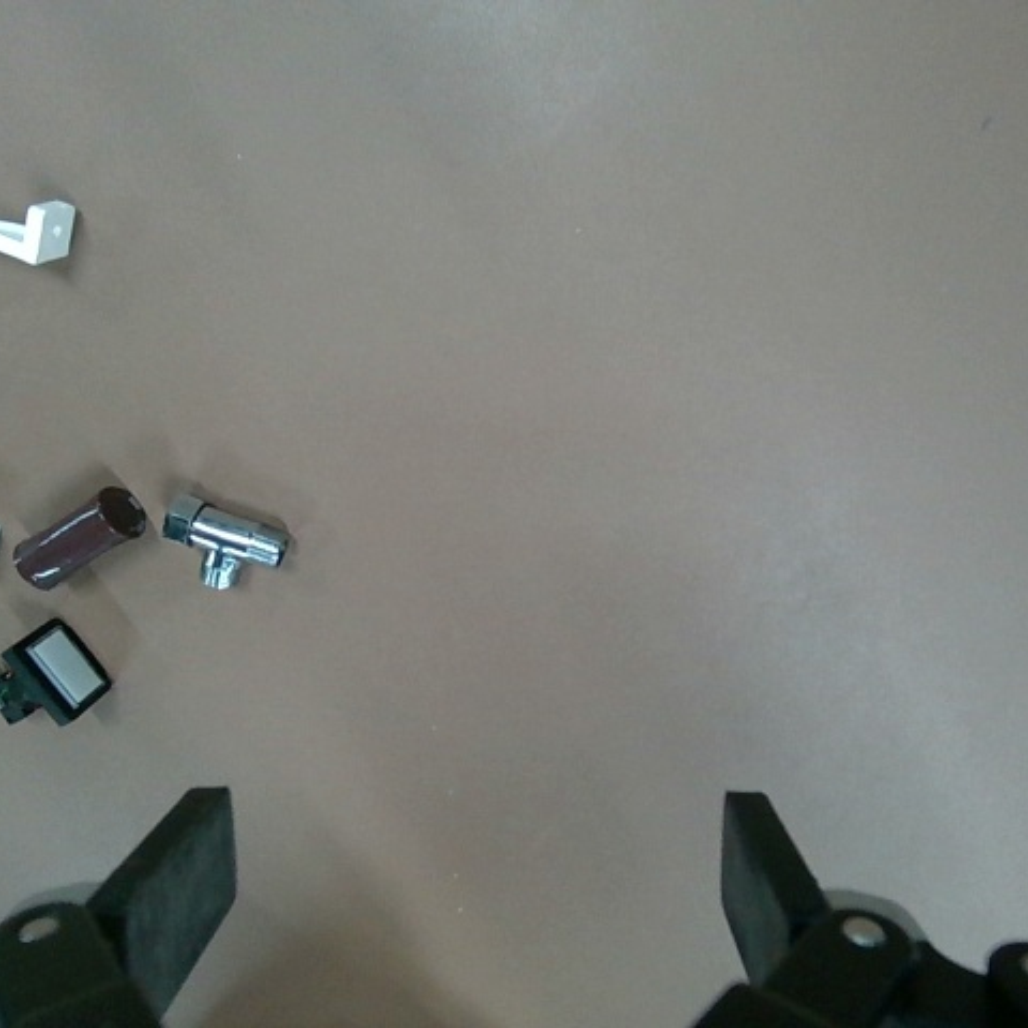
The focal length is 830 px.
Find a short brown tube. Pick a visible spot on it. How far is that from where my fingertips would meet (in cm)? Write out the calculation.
Where the fingertips would meet: pixel (477, 837), depth ≈ 16.4 cm
Short brown tube: pixel (110, 519), depth ≈ 40.7 cm
Ahead = object depth − fingertip depth = 40.7 − 16.4 = 24.3 cm
Right of the fingertips ≈ -19.6 cm
Down from the fingertips ≈ -6.4 cm
Straight-line distance = √(ahead² + right² + down²) = √(24.3² + (-19.6)² + (-6.4)²) = 31.9 cm
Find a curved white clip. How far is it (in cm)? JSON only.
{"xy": [39, 240], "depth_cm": 36.5}
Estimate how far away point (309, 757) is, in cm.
47.0
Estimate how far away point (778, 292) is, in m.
0.367
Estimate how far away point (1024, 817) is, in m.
0.444
